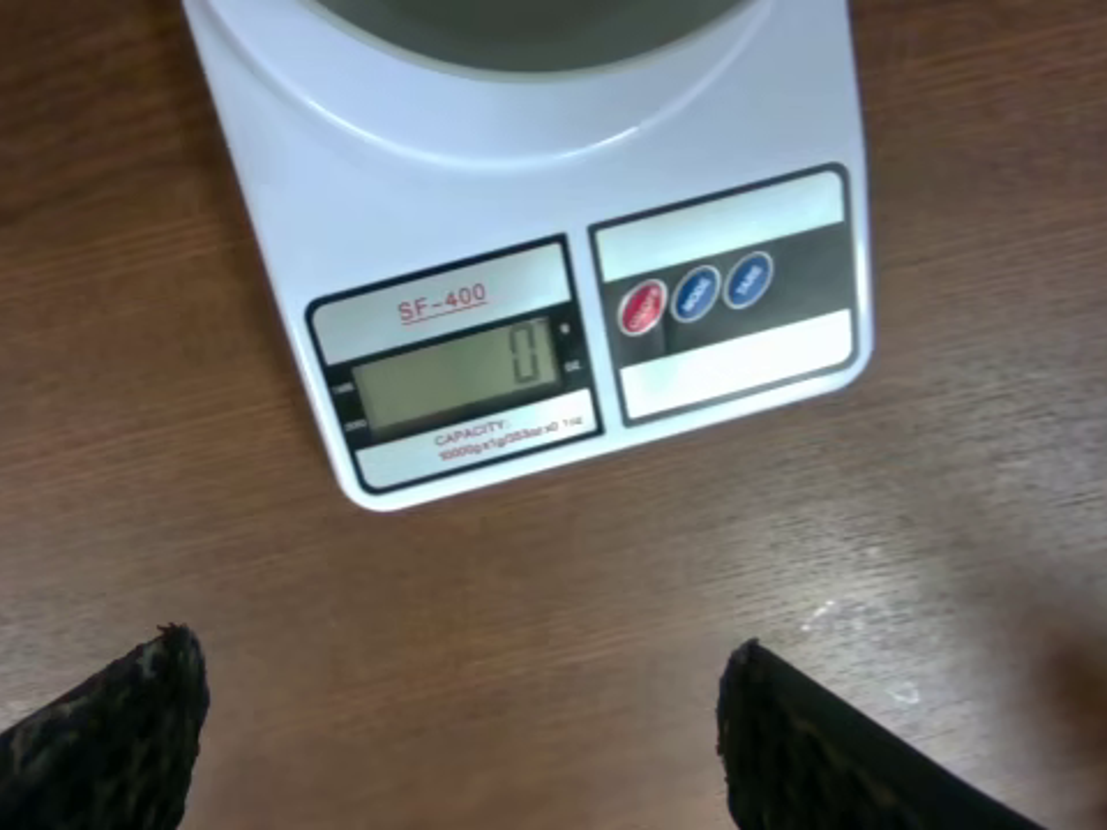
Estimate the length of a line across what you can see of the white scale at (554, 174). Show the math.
Physical size: about 15.4 cm
Edge pixels: (264, 256), (865, 227)
Size in the image = sqrt((865 - 264)^2 + (256 - 227)^2) = 602 px
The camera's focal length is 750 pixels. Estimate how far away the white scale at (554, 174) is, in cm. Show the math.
Depth = focal length * physical size / size in the image = 750 * 15.4 / 602 = 19.2 cm
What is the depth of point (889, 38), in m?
0.203
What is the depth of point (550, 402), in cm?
20.2
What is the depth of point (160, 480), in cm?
21.7
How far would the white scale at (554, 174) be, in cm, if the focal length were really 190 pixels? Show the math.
Depth = focal length * physical size / size in the image = 190 * 15.4 / 602 = 4.9 cm
